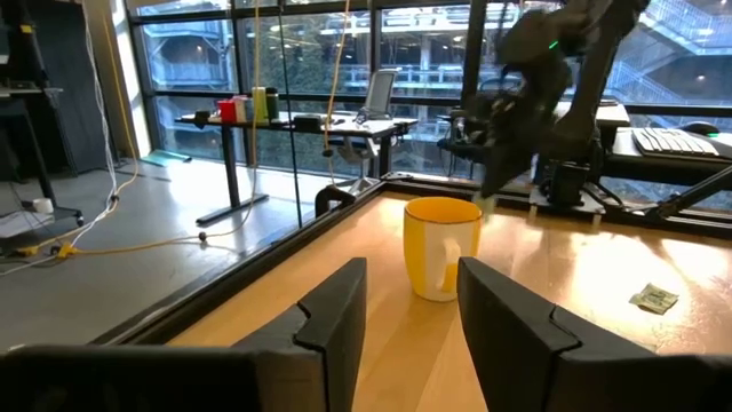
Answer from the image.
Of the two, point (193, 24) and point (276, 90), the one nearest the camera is point (276, 90).
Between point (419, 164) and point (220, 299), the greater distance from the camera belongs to point (419, 164).
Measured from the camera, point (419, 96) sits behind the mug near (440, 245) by two hundred seventy-five centimetres.
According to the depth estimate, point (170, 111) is four hundred twenty-one centimetres from the camera.
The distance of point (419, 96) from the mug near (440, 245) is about two hundred ninety-four centimetres.
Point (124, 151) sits four hundred twenty-six centimetres from the camera.
